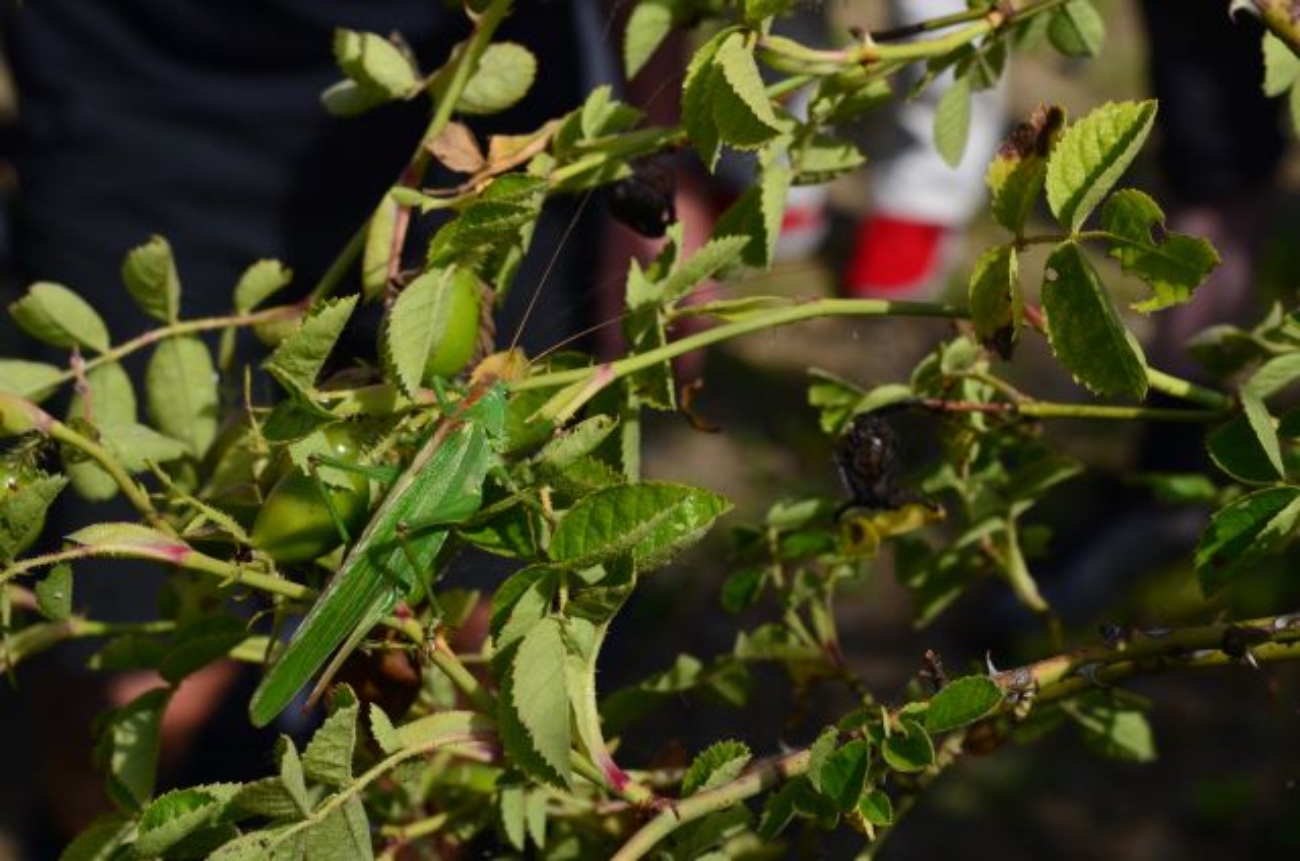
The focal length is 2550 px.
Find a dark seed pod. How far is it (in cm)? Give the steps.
Pixel: (870, 464)
Opposite edges: (864, 413), (874, 508)
Apparent size = √((874 − 864)² + (508 − 413)²) = 96 px
Real size ≈ 1.4 cm
Distance from the camera = focal length × real size ÷ apparent size = 2550 × 1.4 ÷ 96 = 37.2 cm
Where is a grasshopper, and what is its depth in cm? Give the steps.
Pixel: (395, 547)
Opposite edges: (261, 725), (504, 384)
Apparent size = √((504 − 261)² + (725 − 384)²) = 419 px
Real size ≈ 5.4 cm
Distance from the camera = focal length × real size ÷ apparent size = 2550 × 5.4 ÷ 419 = 32.9 cm
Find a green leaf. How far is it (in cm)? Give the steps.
Pixel: (634, 524)
Opposite edges: (551, 543), (730, 504)
Apparent size = √((730 − 551)² + (543 − 504)²) = 183 px
Real size ≈ 2.2 cm
Distance from the camera = focal length × real size ÷ apparent size = 2550 × 2.2 ÷ 183 = 30.7 cm
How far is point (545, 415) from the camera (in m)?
0.328
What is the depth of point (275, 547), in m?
0.334
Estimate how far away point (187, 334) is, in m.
0.406
